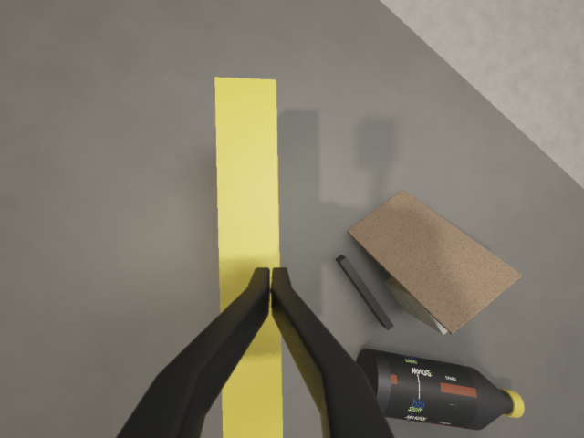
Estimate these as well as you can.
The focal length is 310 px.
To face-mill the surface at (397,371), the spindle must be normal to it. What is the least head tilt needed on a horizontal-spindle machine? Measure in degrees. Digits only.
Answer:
43
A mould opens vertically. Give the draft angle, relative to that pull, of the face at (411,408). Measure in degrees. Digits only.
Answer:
78
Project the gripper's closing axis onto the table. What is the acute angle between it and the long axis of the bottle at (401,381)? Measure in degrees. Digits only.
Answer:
14
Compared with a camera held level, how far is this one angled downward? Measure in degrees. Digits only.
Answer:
82
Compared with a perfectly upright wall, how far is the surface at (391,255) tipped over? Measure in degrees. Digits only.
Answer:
45
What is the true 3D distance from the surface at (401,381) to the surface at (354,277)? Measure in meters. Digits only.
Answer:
0.119
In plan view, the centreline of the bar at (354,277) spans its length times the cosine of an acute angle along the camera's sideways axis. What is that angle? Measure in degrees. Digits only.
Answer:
55
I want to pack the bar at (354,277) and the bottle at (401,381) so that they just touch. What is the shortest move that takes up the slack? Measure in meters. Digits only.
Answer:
0.025
